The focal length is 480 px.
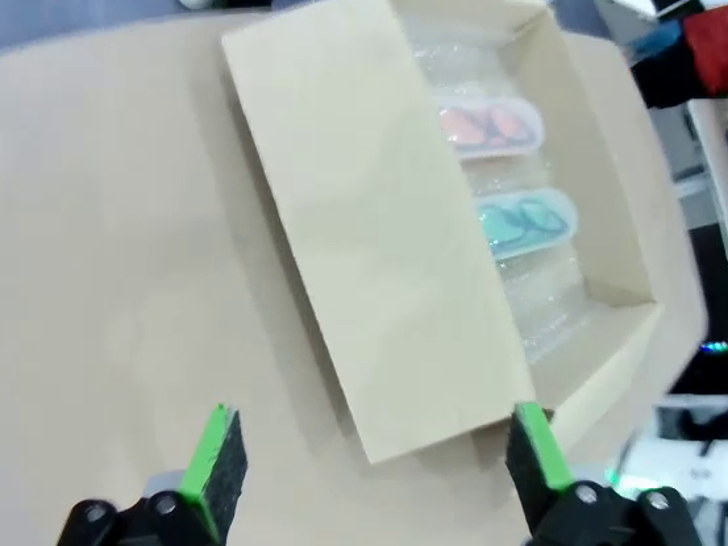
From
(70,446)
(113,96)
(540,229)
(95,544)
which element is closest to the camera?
(95,544)

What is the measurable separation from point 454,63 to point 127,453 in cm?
47.0

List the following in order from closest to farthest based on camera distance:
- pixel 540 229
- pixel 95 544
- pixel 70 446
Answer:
pixel 95 544 → pixel 70 446 → pixel 540 229

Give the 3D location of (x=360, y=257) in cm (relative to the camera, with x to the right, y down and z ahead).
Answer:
(-0.3, -1.1, 31.8)

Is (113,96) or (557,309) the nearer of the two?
(113,96)

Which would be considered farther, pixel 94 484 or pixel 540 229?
pixel 540 229

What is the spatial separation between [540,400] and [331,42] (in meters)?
0.311

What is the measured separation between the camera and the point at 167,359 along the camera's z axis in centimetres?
28.9

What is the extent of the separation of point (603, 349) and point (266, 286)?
0.994 ft

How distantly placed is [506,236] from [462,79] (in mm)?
179

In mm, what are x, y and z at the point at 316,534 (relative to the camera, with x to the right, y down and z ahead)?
(-35, 196, 320)

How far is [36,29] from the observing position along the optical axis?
101.7cm

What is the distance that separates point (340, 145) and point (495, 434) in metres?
0.301

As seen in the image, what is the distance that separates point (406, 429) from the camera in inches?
12.47

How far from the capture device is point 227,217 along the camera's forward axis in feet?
1.079

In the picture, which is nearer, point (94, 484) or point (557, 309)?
point (94, 484)

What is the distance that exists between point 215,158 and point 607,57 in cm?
74.2

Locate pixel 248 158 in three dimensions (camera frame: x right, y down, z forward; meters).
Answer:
(-0.087, -0.086, 0.345)

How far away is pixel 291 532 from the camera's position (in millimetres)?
310

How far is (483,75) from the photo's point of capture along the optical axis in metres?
0.497

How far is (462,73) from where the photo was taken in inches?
18.79

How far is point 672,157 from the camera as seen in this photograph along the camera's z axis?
9.381 feet

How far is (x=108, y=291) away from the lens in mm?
276
